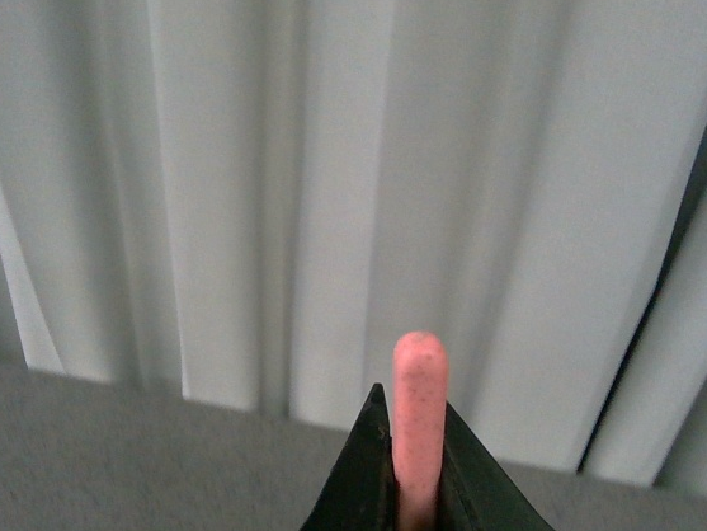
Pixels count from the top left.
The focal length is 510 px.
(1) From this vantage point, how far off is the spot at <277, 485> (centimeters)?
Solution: It's roughly 46.1 centimeters from the lens.
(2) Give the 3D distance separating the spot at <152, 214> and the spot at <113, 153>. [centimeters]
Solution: roughly 6.7 centimeters
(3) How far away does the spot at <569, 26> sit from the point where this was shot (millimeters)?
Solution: Looks like 348 millimeters.
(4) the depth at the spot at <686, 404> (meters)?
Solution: The spot at <686, 404> sits about 0.459 meters away.
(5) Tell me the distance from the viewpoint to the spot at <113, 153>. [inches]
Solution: Approximately 18.8 inches.
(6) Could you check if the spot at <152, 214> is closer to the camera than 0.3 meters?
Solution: no
